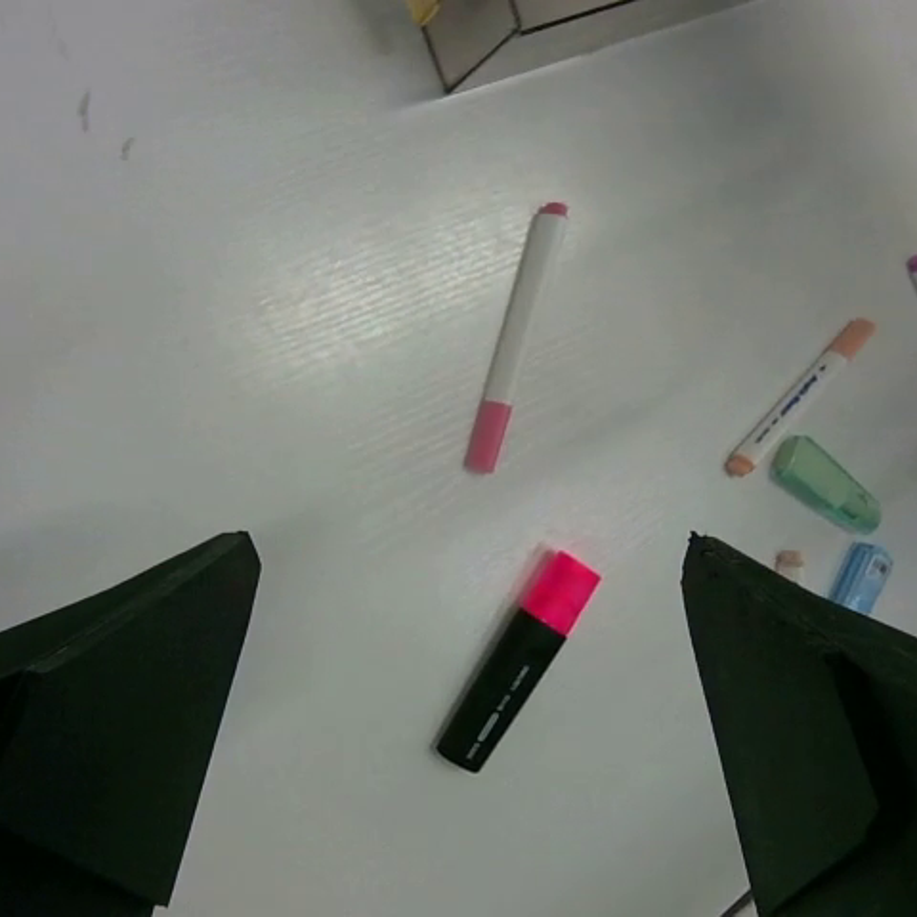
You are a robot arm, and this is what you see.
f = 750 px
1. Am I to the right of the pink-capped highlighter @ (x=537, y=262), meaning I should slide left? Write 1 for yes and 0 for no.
0
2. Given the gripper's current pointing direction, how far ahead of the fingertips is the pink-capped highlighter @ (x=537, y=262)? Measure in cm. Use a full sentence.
For the fingertips to be even with the pink-capped highlighter @ (x=537, y=262), the arm must advance 19.6 centimeters.
